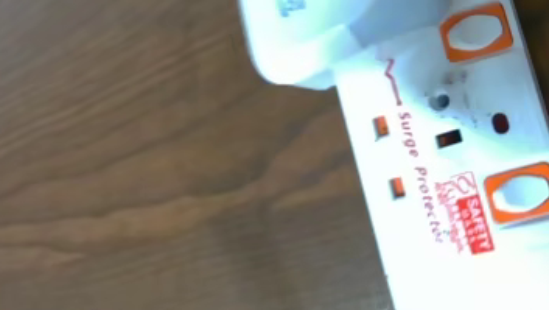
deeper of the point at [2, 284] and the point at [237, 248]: the point at [2, 284]
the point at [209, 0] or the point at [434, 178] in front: the point at [434, 178]
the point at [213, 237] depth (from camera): 252 millimetres
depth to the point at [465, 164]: 157 millimetres
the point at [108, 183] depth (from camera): 297 millimetres
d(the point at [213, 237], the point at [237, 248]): 15 millimetres
